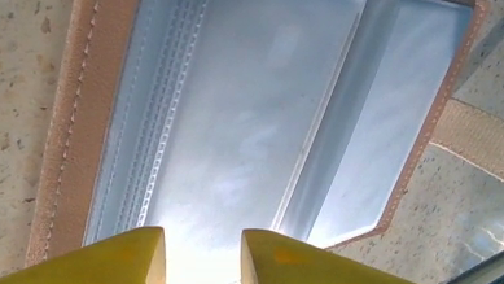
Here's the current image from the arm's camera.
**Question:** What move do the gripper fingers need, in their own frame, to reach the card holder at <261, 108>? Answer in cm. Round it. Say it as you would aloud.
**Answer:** One centimetre to the right, then one centimetre up, then four centimetres forward

